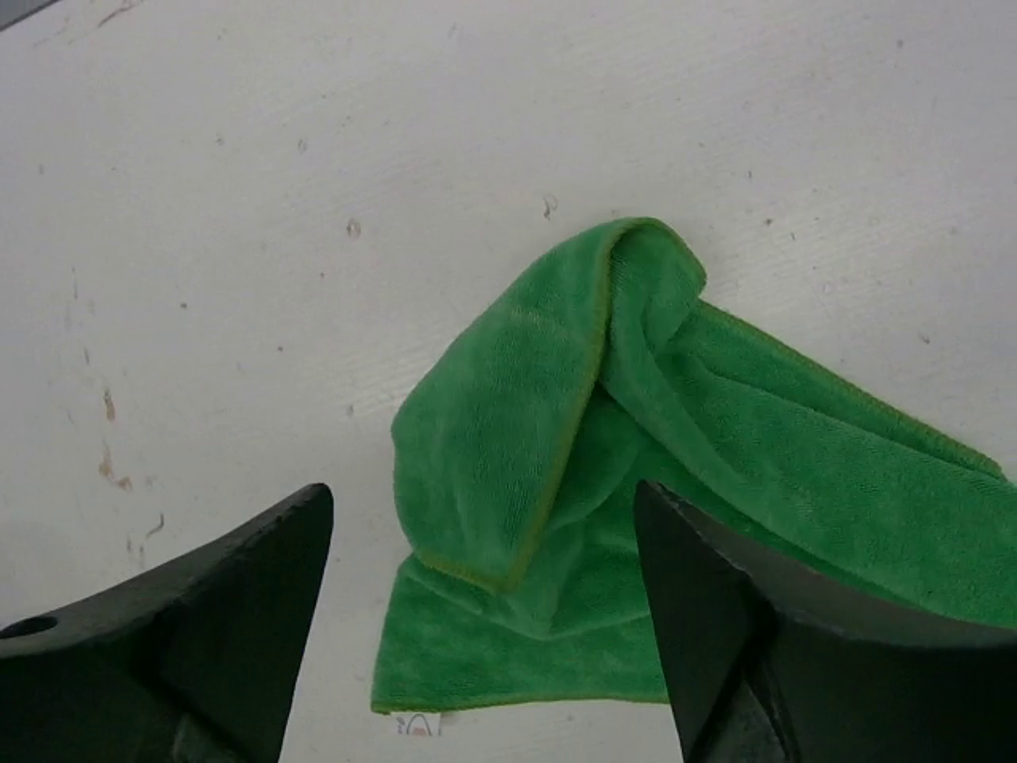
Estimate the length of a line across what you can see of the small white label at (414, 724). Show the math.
Actual span: about 2.1 cm
Edges: (396, 724), (439, 724)
Span in the image = 439 - 396 = 43 px
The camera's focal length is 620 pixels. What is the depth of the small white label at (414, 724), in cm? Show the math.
Distance = focal length * actual span / span in the image = 620 * 2.1 / 43 = 30.3 cm
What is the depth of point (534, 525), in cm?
22.3
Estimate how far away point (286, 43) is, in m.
0.281
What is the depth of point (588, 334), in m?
0.220
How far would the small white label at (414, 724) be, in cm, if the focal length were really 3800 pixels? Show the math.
Distance = focal length * actual span / span in the image = 3800 * 2.1 / 43 = 185.6 cm
